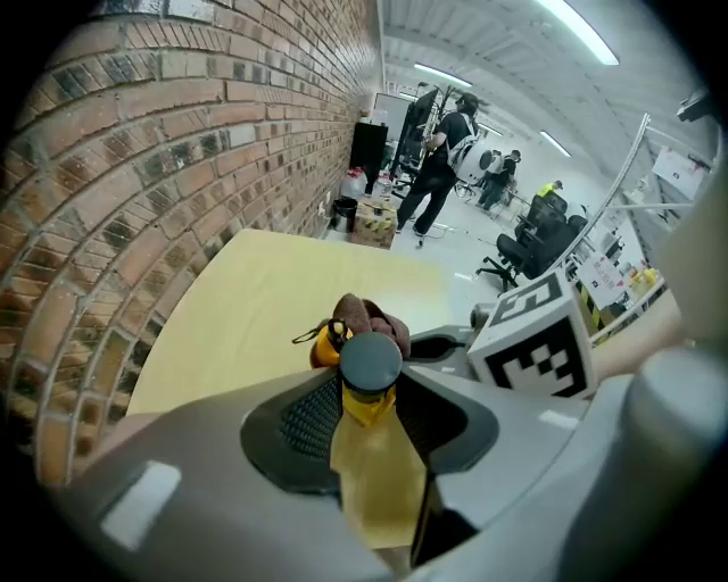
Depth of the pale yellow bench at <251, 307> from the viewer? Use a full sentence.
The pale yellow bench at <251, 307> appears at a camera distance of 29.9 cm.

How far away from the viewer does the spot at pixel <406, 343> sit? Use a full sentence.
The spot at pixel <406, 343> lies at roughly 18.1 cm from the camera.

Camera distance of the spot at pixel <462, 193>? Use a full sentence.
The spot at pixel <462, 193> lies at roughly 379.3 cm from the camera.

